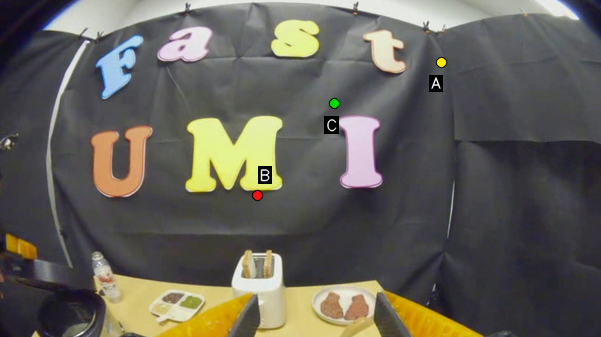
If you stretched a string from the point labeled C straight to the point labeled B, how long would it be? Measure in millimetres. 510
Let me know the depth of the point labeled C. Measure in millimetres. 918
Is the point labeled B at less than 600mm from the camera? No
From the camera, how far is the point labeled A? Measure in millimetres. 971
